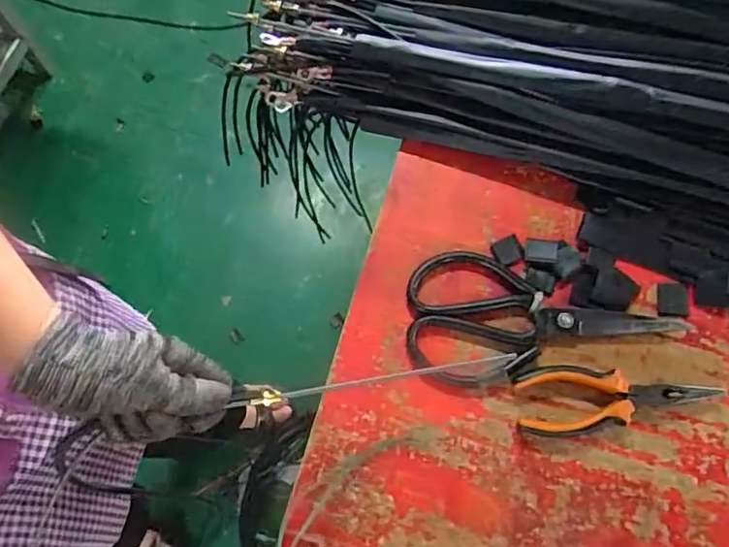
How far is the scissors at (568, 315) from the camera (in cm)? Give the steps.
Edges: (444, 253), (684, 330)
Physical size parallel to the image plane ≈ 21.1 cm
Size in the image = √((684 - 444)² + (330 - 253)²) = 252 px
Focal length ≈ 560 px
Depth = focal length · physical size / size in the image = 560 · 21.1 / 252 = 46.9 cm
